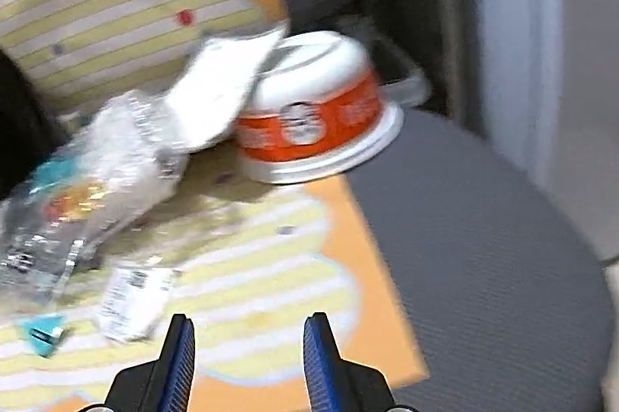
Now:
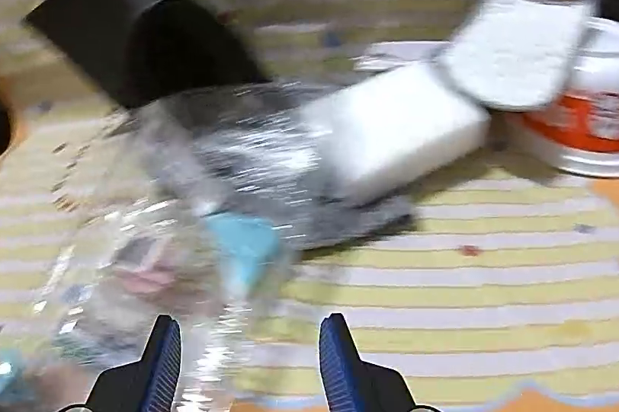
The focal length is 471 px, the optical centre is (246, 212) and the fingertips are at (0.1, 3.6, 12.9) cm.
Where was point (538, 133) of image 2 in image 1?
[250, 158]
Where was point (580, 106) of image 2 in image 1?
[271, 123]
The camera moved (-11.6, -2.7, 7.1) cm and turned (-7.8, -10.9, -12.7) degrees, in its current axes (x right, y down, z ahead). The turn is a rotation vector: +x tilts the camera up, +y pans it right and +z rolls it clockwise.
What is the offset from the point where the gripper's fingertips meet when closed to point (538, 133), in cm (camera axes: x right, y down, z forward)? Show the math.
In image 1: (250, 158)
Lens distortion: too large to triangulate
Depth: about 27.8 cm
Right of the camera: about 20.3 cm
Down from the camera: about -5.5 cm
From the fingertips = (right, down, depth) - fingertips = (20.3, -5.5, 27.8) - (0.1, 3.6, 12.9) = (20.2, -9.1, 14.9) cm
Between the fingers? no
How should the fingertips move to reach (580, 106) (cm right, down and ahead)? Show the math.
In image 1: (271, 123)
Lens distortion: too large to triangulate
Depth: about 24.1 cm
Right of the camera: about 21.5 cm
Down from the camera: about -6.8 cm
From the fingertips = (right, down, depth) - fingertips = (21.5, -6.8, 24.1) - (0.1, 3.6, 12.9) = (21.4, -10.4, 11.2) cm
Between the fingers? no
